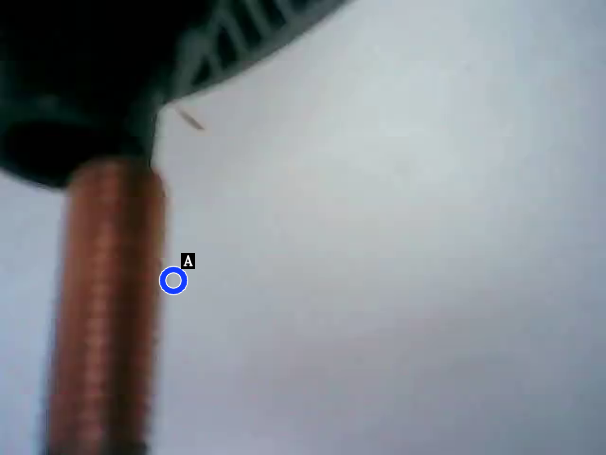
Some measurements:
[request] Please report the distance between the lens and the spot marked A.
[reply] 19.8 cm
